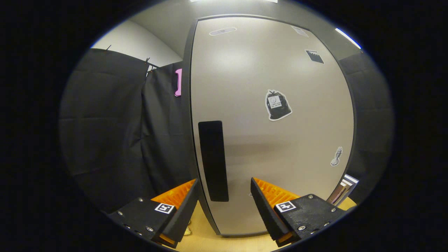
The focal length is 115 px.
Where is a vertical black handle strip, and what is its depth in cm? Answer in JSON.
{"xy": [213, 160], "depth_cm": 16.6}
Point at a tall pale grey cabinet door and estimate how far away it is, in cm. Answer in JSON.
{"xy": [289, 145], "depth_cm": 16.2}
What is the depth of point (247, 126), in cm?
16.3
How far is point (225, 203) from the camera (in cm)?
17.5
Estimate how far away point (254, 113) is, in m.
0.161
